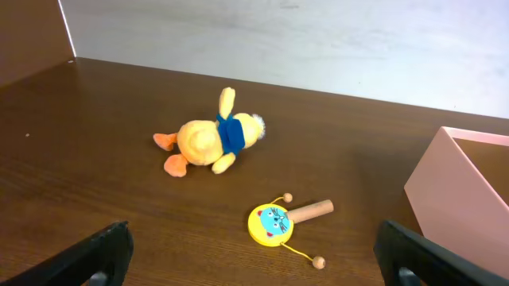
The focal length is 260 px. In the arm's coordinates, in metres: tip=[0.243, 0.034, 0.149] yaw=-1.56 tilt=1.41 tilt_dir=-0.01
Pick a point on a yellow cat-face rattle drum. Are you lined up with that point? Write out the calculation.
Yellow cat-face rattle drum: pixel (271, 221)
Spot straight below the gripper: below the image
Error right in the image ≈ 0.033 m
Error up in the image ≈ 0.123 m
Image right, in the arm's axes = (cos(yaw), sin(yaw)) = (cos(-1.56), sin(-1.56)) = (0.011, -1.000)
Image up, in the arm's axes = (-sin(yaw), cos(yaw)) = (1.000, 0.011)
Move = error right * image right + error up * image up = 0.033 * (0.011, -1.000) + 0.123 * (1.000, 0.011) = (0.123, -0.032) m
New position = tip + move = (0.243, 0.034) + (0.123, -0.032) = (0.366, 0.002) m
Distance to move = sqrt(0.123^2 + (-0.032)^2) = 0.127 m
Lined up (within 0.02 m)? 0.127 >= 0.02, so no
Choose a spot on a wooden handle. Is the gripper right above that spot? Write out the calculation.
Wooden handle: pixel (322, 207)
Spot straight below the gripper: below the image
Error right in the image ≈ 0.095 m
Error up in the image ≈ 0.144 m
Image right, in the arm's axes = (cos(yaw), sin(yaw)) = (cos(-1.56), sin(-1.56)) = (0.011, -1.000)
Image up, in the arm's axes = (-sin(yaw), cos(yaw)) = (1.000, 0.011)
Move = error right * image right + error up * image up = 0.095 * (0.011, -1.000) + 0.144 * (1.000, 0.011) = (0.145, -0.093) m
New position = tip + move = (0.243, 0.034) + (0.145, -0.093) = (0.388, -0.059) m
Distance to move = sqrt(0.145^2 + (-0.093)^2) = 0.172 m
Lined up (within 0.02 m)? 0.172 >= 0.02, so no
